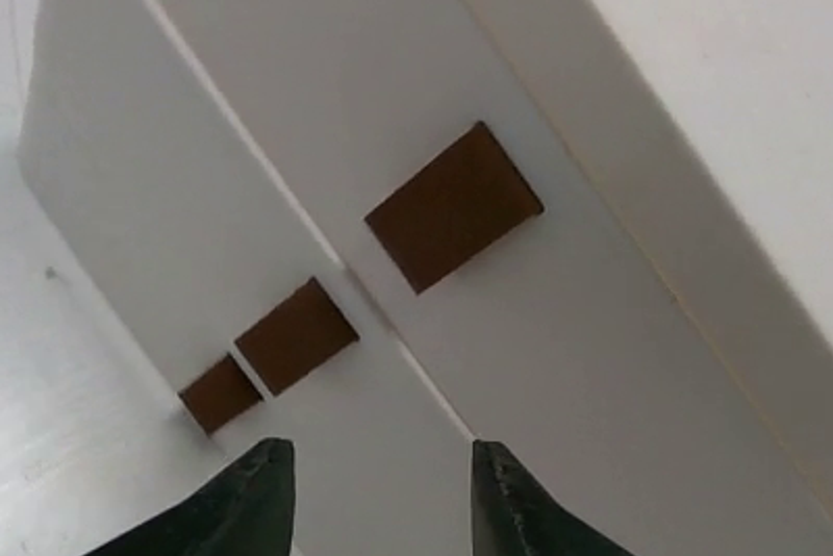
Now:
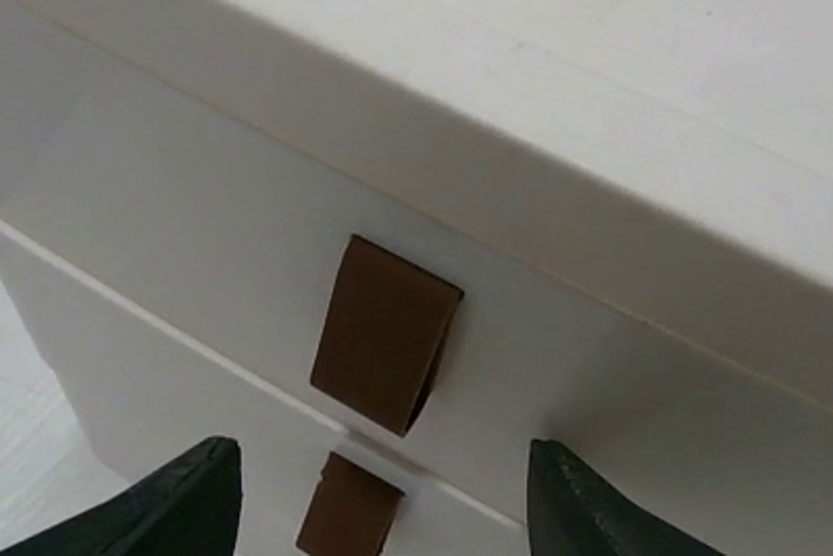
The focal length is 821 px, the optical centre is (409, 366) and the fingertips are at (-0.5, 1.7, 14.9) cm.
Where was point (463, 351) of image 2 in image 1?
[509, 252]
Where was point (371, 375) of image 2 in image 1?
[420, 240]
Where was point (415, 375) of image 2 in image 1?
[457, 257]
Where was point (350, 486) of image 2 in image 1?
[316, 314]
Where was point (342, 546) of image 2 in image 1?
[275, 360]
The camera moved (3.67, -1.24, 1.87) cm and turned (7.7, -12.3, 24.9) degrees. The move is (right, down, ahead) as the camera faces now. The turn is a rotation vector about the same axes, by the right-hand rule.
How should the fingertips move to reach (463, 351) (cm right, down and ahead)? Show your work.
In image 1: (509, 252)
Lens distortion: small
Without the rotation = (509, 252) rotated by (-7.7, 12.3, -24.9) degrees = (651, 286)
Shift in x = 651 - 463 = 188 px
Pixels from centre = 651 - 409 = 242 px
Depth = (focal length * move right - pixels from centre * move ahead) / shift = (821 * 3.67 - 242 * 1.87) / 188 = (3013.07 - 452.54) / 188 = 2560.53 / 188 = 13.6 cm
Right of the camera = (x - centre x) * depth / focal length = (463 - 409) * 13.6 / 821 = 0.9 cm
Down from the camera = (y - centre y) * depth / focal length = (351 - 366) * 13.6 / 821 = -0.2 cm
Offset = (right, down, depth) - fingertips = (0.9, -0.2, 13.6) - (-0.5, 1.7, 14.9) = (1.4, -1.9, -1.3) cm
If I closed now, would that point be between the fingertips? no
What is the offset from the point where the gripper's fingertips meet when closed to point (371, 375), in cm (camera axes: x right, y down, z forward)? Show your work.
In image 1: (420, 240)
Lens distortion: small
Without the rotation = (420, 240) rotated by (-7.7, 12.3, -24.9) degrees = (561, 316)
Shift in x = 561 - 371 = 190 px
Pixels from centre = 561 - 409 = 152 px
Depth = (focal length * move right - pixels from centre * move ahead) / shift = (821 * 3.67 - 152 * 1.87) / 190 = (3013.07 - 284.24) / 190 = 2728.83 / 190 = 14.4 cm
Right of the camera = (x - centre x) * depth / focal length = (371 - 409) * 14.4 / 821 = -0.7 cm
Down from the camera = (y - centre y) * depth / focal length = (375 - 366) * 14.4 / 821 = 0.2 cm
Offset = (right, down, depth) - fingertips = (-0.7, 0.2, 14.4) - (-0.5, 1.7, 14.9) = (-0.2, -1.5, -0.5) cm
If I closed now, would that point be between the fingertips? maybe
